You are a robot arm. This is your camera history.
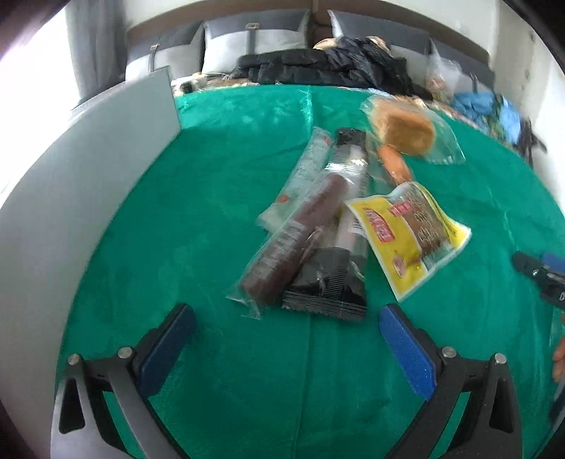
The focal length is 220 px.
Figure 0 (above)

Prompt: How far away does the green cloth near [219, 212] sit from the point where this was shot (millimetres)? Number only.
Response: 156

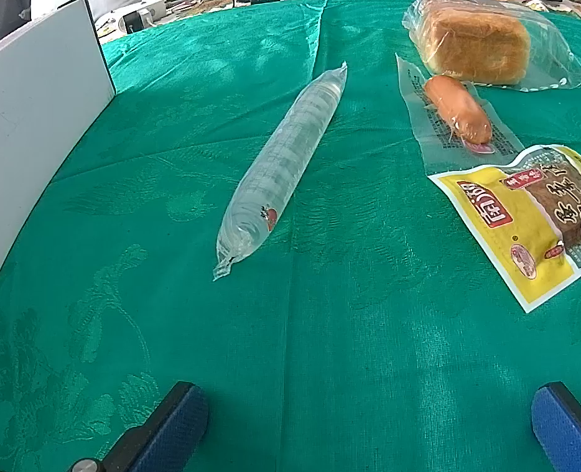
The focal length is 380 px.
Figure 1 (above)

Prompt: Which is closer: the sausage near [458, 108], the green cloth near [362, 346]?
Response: green cloth

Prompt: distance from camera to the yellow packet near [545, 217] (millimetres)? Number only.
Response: 127

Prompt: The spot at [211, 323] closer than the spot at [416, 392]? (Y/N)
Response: N

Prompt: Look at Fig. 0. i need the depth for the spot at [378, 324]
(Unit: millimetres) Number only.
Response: 106

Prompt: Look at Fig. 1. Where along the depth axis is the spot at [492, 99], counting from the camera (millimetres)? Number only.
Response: 205

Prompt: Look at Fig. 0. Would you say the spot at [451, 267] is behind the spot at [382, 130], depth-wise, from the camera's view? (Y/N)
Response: N

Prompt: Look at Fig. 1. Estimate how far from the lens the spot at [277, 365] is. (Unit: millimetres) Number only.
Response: 116

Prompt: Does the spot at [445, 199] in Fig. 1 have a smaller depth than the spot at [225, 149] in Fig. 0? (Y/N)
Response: Y

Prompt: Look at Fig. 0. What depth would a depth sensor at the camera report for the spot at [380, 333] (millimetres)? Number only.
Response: 103

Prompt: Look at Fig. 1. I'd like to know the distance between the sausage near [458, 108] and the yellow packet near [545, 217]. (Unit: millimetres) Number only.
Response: 77

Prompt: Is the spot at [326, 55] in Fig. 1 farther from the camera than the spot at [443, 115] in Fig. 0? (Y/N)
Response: N

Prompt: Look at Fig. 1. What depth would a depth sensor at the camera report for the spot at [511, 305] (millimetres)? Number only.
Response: 114

